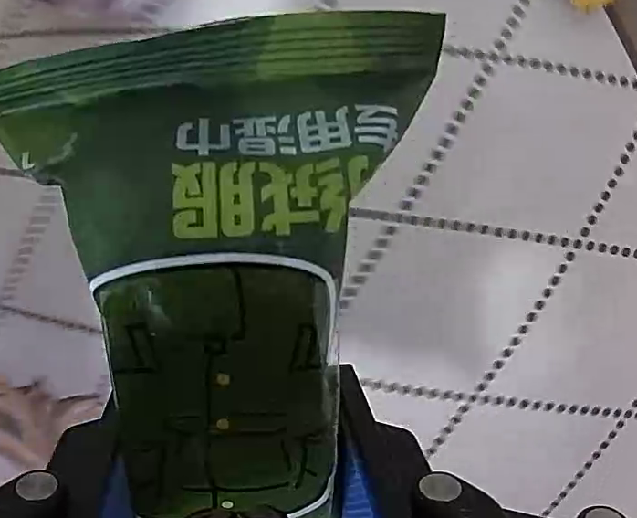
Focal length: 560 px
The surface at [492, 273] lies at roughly 17.6 centimeters from the camera.
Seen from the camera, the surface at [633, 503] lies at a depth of 17.9 centimeters.
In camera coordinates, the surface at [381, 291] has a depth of 18.1 centimeters.
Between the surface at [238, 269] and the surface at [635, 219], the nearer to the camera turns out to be the surface at [238, 269].
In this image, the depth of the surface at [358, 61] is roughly 7.9 centimeters.
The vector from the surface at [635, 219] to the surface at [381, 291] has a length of 9.1 centimeters.
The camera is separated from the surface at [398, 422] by 18.7 centimeters.
